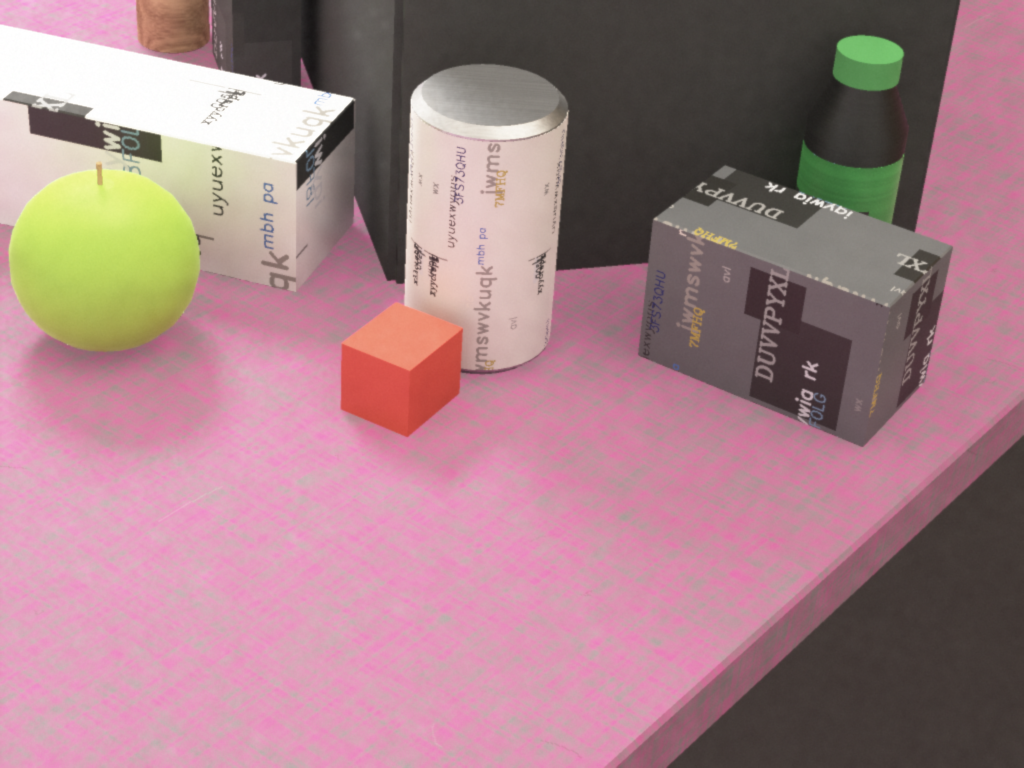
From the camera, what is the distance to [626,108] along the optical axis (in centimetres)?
92.8

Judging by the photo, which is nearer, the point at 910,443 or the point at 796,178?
the point at 910,443

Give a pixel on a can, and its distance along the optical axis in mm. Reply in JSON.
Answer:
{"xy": [486, 209], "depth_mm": 840}

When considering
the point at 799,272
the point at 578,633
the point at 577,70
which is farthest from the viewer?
the point at 577,70

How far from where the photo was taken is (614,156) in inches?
37.04

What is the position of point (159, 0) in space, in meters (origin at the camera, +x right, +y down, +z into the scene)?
(-0.195, -0.213, 1.122)

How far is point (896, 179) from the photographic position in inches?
36.91

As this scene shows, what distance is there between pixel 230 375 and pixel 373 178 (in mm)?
136

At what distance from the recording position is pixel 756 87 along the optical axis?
36.96 inches

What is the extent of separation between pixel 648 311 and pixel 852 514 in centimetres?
13.6

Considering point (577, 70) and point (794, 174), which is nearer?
point (577, 70)

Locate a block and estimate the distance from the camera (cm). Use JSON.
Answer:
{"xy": [401, 369], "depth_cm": 83.3}

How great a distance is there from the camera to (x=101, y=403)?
0.857 metres

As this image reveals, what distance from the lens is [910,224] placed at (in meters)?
1.006

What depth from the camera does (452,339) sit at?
855 millimetres

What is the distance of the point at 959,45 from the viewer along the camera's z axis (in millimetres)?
1212

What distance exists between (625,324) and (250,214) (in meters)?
0.179

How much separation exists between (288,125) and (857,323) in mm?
278

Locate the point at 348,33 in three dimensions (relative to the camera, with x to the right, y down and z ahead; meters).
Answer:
(-0.080, -0.171, 0.990)
